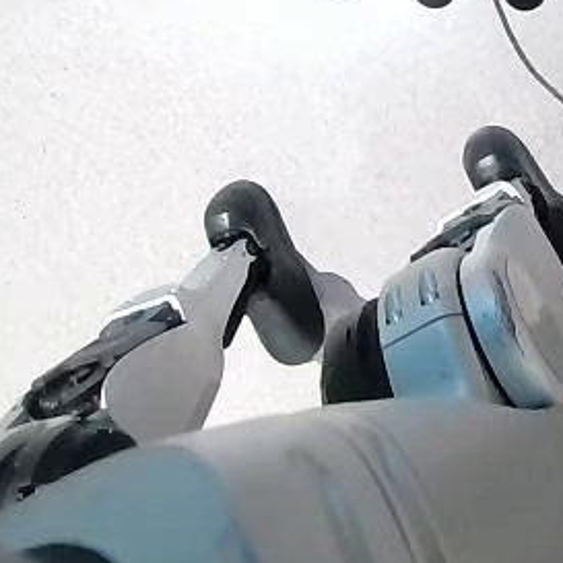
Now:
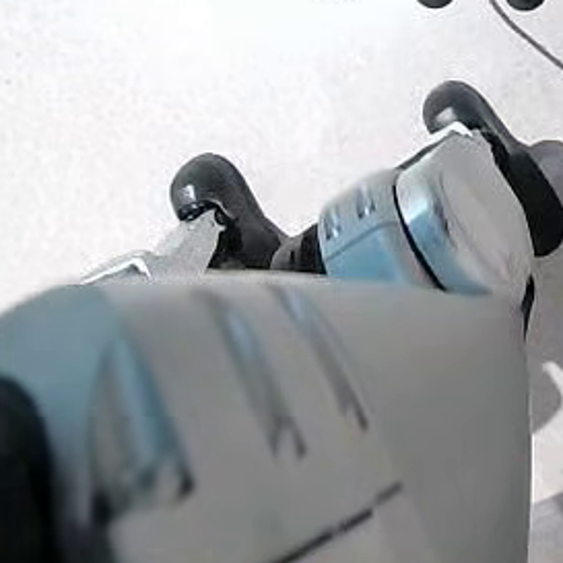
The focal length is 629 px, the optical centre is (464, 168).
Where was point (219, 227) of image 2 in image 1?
[250, 258]
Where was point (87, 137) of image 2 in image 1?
[125, 154]
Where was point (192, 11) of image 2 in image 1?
[240, 38]
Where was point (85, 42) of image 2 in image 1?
[132, 61]
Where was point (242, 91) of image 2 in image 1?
[282, 121]
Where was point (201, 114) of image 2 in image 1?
[239, 140]
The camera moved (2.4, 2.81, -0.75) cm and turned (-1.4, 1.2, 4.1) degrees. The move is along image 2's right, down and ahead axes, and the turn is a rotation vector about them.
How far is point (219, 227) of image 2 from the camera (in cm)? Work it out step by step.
Same point in image 1: (250, 258)
Lens distortion: small
With the camera's turn undone = (250, 258) rotated by (1.4, -1.2, -4.1) degrees = (242, 259)
Disparity in y = 259 - 227 = 32 px
Pixels from centre = 259 - 168 = 91 px
Depth = (focal length * move down - pixels from centre * move ahead) / disparity = (629 * 2.81 - 91 * (-0.75)) / 32 = (1767.49 - (-68.25)) / 32 = 1835.74 / 32 = 57.4 cm
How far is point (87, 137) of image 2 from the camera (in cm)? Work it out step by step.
Same point in image 1: (125, 154)
Lens distortion: too large to triangulate
Depth by eye ~ 68.2 cm
